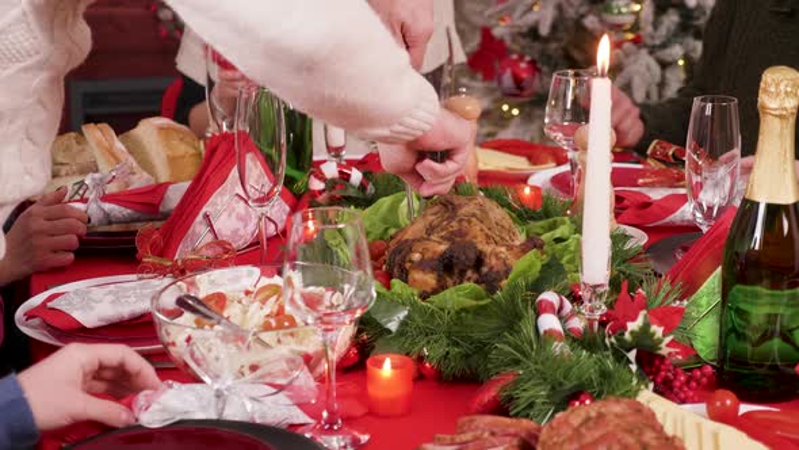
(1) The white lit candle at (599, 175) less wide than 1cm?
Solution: nope
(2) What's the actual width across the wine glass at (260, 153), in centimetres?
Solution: 6.1cm
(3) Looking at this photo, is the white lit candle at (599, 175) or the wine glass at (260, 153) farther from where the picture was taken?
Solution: the wine glass
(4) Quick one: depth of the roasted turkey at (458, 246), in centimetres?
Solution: 182.1cm
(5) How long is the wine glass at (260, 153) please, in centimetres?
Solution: 22.1cm
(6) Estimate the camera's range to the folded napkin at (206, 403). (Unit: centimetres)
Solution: 162.9cm
